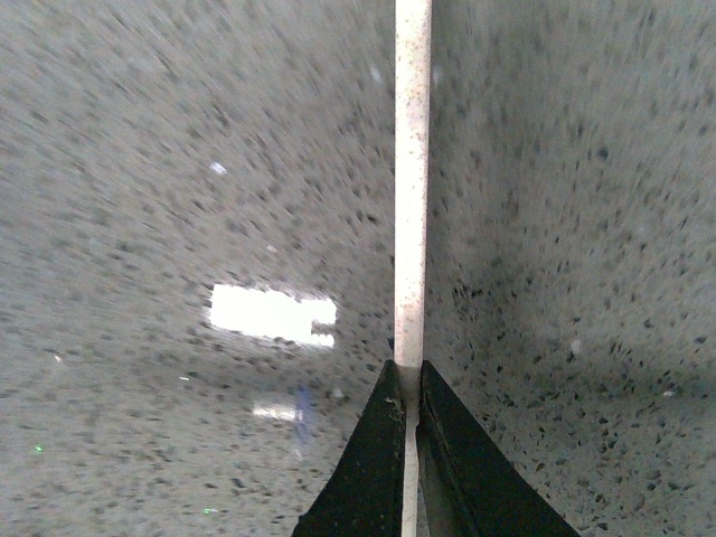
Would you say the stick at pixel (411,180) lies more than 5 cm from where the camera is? yes
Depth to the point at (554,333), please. 11.9 cm
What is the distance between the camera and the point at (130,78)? 12.1 cm
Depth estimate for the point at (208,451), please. 13.0 cm
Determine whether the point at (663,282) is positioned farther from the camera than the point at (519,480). yes
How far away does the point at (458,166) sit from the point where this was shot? 11.6 cm
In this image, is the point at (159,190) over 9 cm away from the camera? yes
